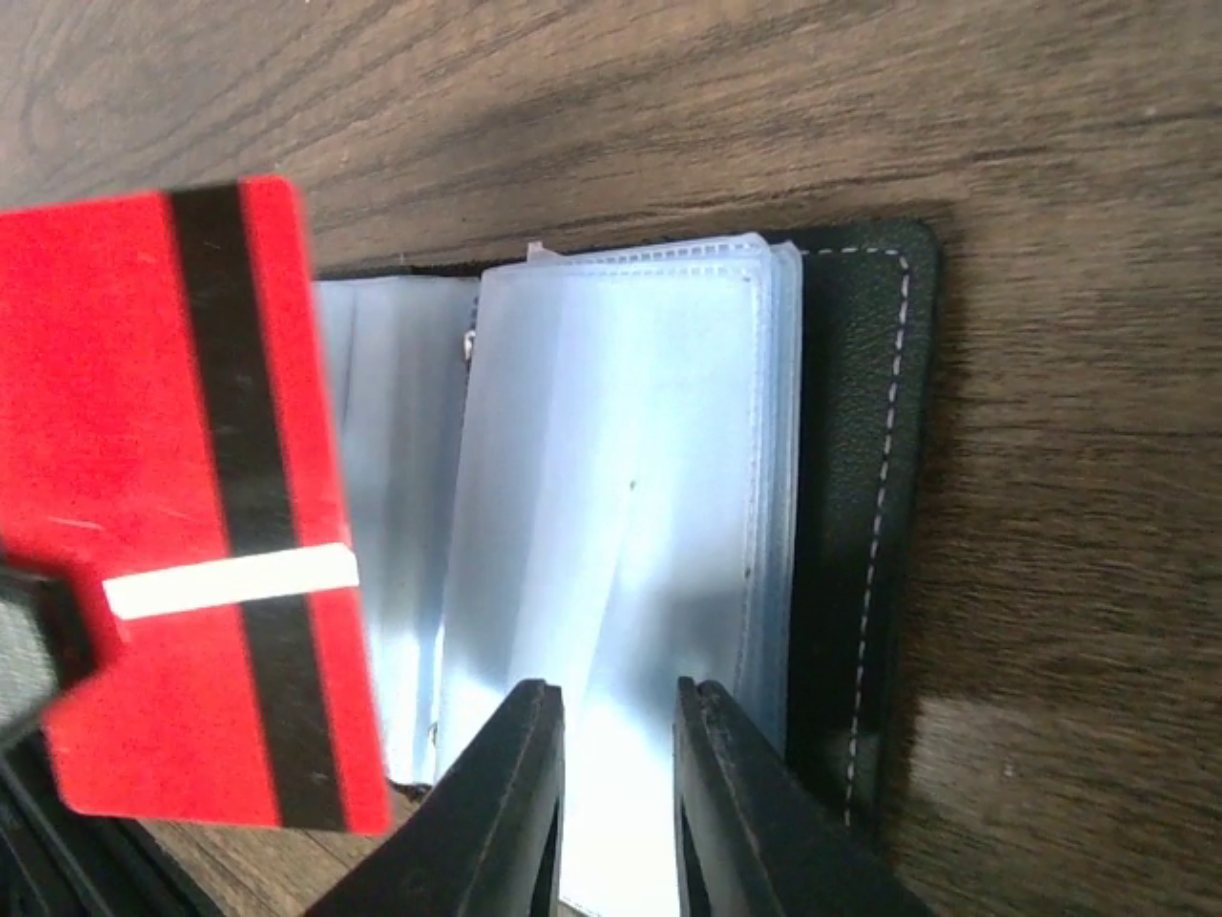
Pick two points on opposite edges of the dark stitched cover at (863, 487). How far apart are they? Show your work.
Actual size ≈ 7.0 cm
Edges: (858, 827), (868, 224)
Size in the image = √((868 − 858)² + (827 − 224)²) = 603 px
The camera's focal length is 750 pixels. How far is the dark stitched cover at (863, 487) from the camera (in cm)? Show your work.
Depth = focal length × actual size ÷ size in the image = 750 × 7.0 ÷ 603 = 8.7 cm
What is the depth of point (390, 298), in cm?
14.2
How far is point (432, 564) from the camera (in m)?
0.136
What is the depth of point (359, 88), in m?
0.167
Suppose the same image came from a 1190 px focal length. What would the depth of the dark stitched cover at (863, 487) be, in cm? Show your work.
Depth = focal length × actual size ÷ size in the image = 1190 × 7.0 ÷ 603 = 13.8 cm
